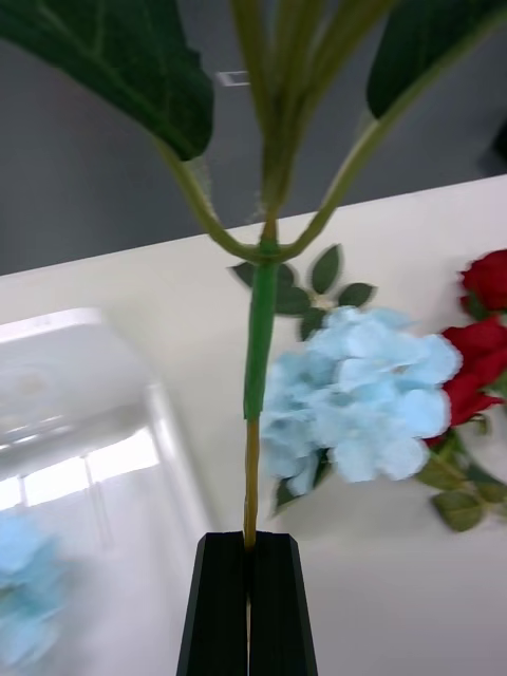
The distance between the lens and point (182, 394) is 38.1 cm.
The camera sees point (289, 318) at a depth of 44.3 cm.
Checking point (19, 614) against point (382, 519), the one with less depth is point (19, 614).
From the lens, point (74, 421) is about 33.2 cm away.
